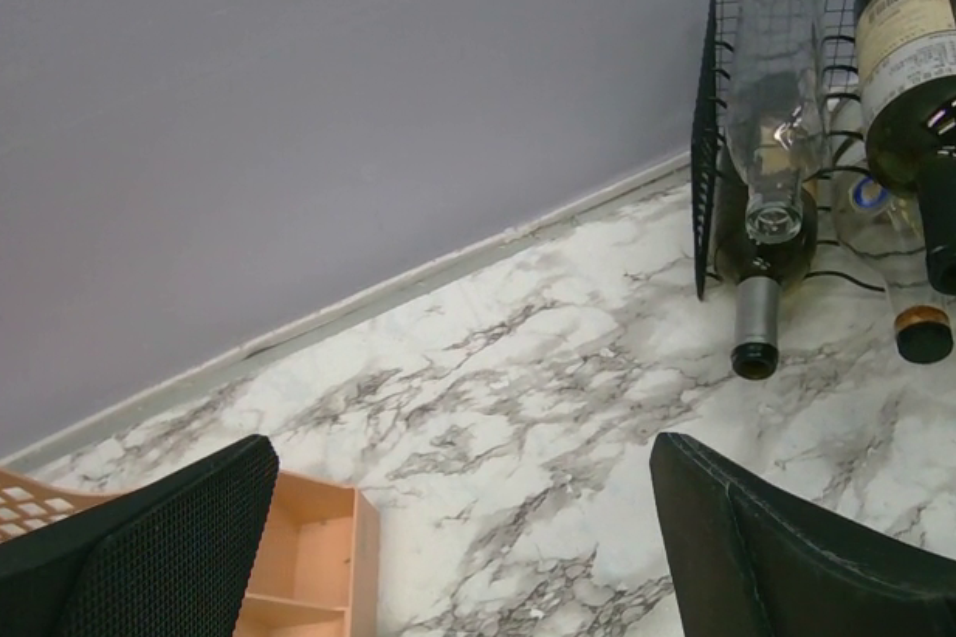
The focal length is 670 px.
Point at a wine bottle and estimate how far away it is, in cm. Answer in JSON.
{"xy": [759, 264], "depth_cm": 46.2}
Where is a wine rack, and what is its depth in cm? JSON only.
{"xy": [842, 37], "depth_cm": 47.2}
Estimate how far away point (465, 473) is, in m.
0.486
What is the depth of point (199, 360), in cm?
62.2
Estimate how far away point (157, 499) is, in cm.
10.1
